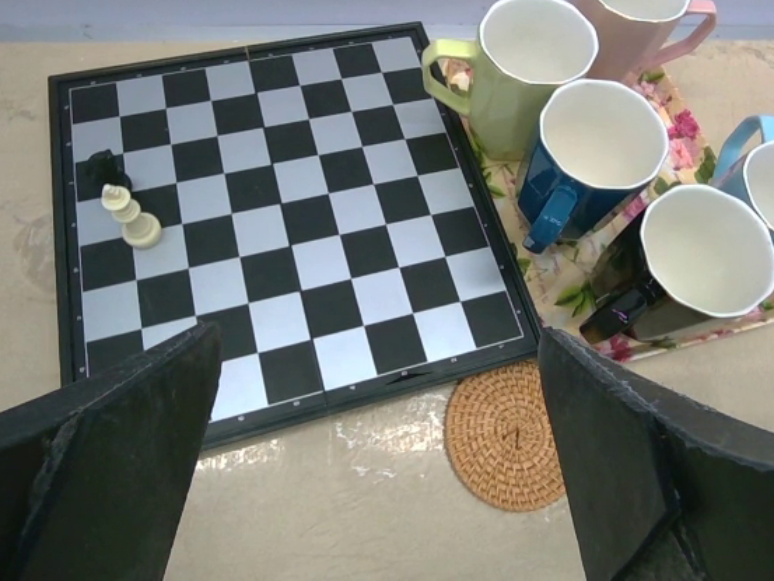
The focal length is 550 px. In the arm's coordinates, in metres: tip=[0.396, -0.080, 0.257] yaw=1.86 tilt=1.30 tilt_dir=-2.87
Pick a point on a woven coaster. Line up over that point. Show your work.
Woven coaster: at (498, 434)
Going straight down, the gripper lands at: (368, 447)
Error right in the image ≈ 0.088 m
Error up in the image ≈ 0.008 m
Image right, in the arm's axes = (cos(yaw), sin(yaw)) = (cos(1.86), sin(1.86)) = (-0.285, 0.958)
Image up, in the arm's axes = (-sin(yaw), cos(yaw)) = (-0.958, -0.285)
Move = error right · image right + error up · image up = 0.088 · (-0.285, 0.958) + 0.008 · (-0.958, -0.285) = (-0.033, 0.082) m
New position = tip + move = (0.396, -0.080) + (-0.033, 0.082) = (0.363, 0.002) m
Distance to move = √((-0.033)² + 0.082²) = 0.088 m
Lined up already (within 0.02 m)? 0.088 ≥ 0.02, so no
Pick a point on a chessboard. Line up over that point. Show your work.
Chessboard: at (314, 189)
Going straight down, the gripper lands at: (368, 447)
Error right in the image ≈ -0.046 m
Error up in the image ≈ 0.182 m
Image right, in the arm's axes = (cos(yaw), sin(yaw)) = (cos(1.86), sin(1.86)) = (-0.285, 0.958)
Image up, in the arm's axes = (-sin(yaw), cos(yaw)) = (-0.958, -0.285)
Move = error right · image right + error up · image up = -0.046 · (-0.285, 0.958) + 0.182 · (-0.958, -0.285) = (-0.161, -0.096) m
New position = tip + move = (0.396, -0.080) + (-0.161, -0.096) = (0.235, -0.176) m
Distance to move = √((-0.161)² + (-0.096)²) = 0.187 m
Lined up already (within 0.02 m)? 0.187 ≥ 0.02, so no
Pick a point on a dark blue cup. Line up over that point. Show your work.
Dark blue cup: at (601, 139)
Going straight down, the gripper lands at: (368, 447)
Error right in the image ≈ 0.152 m
Error up in the image ≈ 0.188 m
Image right, in the arm's axes = (cos(yaw), sin(yaw)) = (cos(1.86), sin(1.86)) = (-0.285, 0.958)
Image up, in the arm's axes = (-sin(yaw), cos(yaw)) = (-0.958, -0.285)
Move = error right · image right + error up · image up = 0.152 · (-0.285, 0.958) + 0.188 · (-0.958, -0.285) = (-0.223, 0.092) m
New position = tip + move = (0.396, -0.080) + (-0.223, 0.092) = (0.173, 0.012) m
Distance to move = √((-0.223)² + 0.092²) = 0.241 m
Lined up already (within 0.02 m)? 0.241 ≥ 0.02, so no
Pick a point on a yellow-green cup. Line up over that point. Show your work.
Yellow-green cup: at (535, 45)
Going straight down, the gripper lands at: (368, 447)
Error right in the image ≈ 0.113 m
Error up in the image ≈ 0.267 m
Image right, in the arm's axes = (cos(yaw), sin(yaw)) = (cos(1.86), sin(1.86)) = (-0.285, 0.958)
Image up, in the arm's axes = (-sin(yaw), cos(yaw)) = (-0.958, -0.285)
Move = error right · image right + error up · image up = 0.113 · (-0.285, 0.958) + 0.267 · (-0.958, -0.285) = (-0.288, 0.032) m
New position = tip + move = (0.396, -0.080) + (-0.288, 0.032) = (0.108, -0.048) m
Distance to move = √((-0.288)² + 0.032²) = 0.290 m
Lined up already (within 0.02 m)? 0.290 ≥ 0.02, so no
